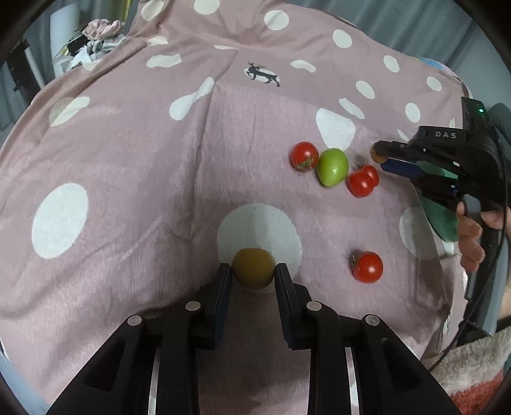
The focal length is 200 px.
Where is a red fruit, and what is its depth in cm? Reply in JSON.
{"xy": [304, 154], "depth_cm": 17.4}
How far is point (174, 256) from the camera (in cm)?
9.9
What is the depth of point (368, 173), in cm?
19.8
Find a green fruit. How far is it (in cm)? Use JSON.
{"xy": [332, 164], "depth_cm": 17.2}
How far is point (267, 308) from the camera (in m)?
0.121
